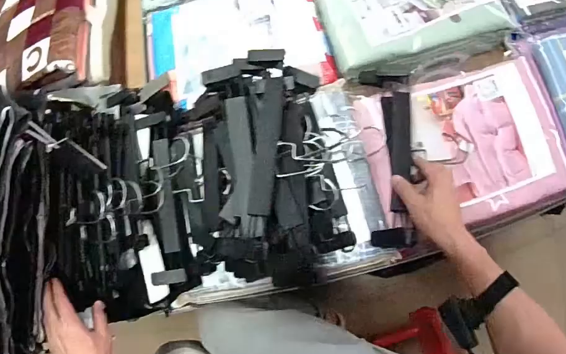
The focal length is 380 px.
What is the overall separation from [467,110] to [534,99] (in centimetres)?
14.7

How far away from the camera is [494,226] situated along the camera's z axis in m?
0.568

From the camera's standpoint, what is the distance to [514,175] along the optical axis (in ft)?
1.818

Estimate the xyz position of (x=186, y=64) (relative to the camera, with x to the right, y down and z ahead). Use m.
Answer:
(-0.190, -0.223, 0.716)

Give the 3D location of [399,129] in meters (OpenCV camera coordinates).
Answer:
(0.188, -0.072, 0.590)

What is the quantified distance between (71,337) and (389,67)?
631mm

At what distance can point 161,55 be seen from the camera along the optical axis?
730 mm

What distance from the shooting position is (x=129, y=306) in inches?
24.56

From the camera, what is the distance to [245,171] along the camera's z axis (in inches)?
19.52

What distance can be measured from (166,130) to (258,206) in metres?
0.273

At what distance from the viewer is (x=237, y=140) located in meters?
0.510

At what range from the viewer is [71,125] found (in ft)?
1.803

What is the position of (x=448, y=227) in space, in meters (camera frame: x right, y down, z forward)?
(0.216, 0.068, 0.458)

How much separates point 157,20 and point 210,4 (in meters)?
0.126

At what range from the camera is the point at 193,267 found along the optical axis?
23.38 inches

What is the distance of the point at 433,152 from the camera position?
1.990 feet

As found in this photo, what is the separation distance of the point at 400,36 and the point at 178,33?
44.9cm

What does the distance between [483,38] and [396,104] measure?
0.781ft
